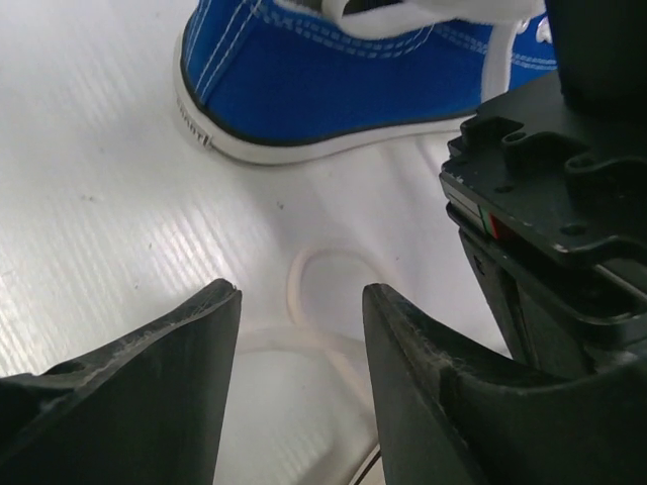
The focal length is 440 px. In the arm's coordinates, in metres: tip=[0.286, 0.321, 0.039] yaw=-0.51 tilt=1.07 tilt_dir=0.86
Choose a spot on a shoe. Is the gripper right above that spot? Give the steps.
Shoe: pixel (296, 91)
Going straight down, the gripper lands at: (277, 296)
Gap right in the picture: about -0.008 m (measured parallel to the ground, though from here the point appears right of the landing spot)
Gap up in the picture: about 0.064 m
Picture right, in the arm's axes = (cos(yaw), sin(yaw)) = (cos(-0.51), sin(-0.51)) = (0.873, -0.488)
Picture up, in the arm's axes = (-sin(yaw), cos(yaw)) = (0.488, 0.873)
Move = gap right * picture right + gap up * picture up = -0.008 * (0.873, -0.488) + 0.064 * (0.488, 0.873) = (0.024, 0.060) m
Goal = tip + move = (0.286, 0.321) + (0.024, 0.060) = (0.310, 0.381) m
Distance to move = sqrt(0.024^2 + 0.060^2) = 0.065 m
Lined up (within 0.02 m)? 0.065 >= 0.02, so no
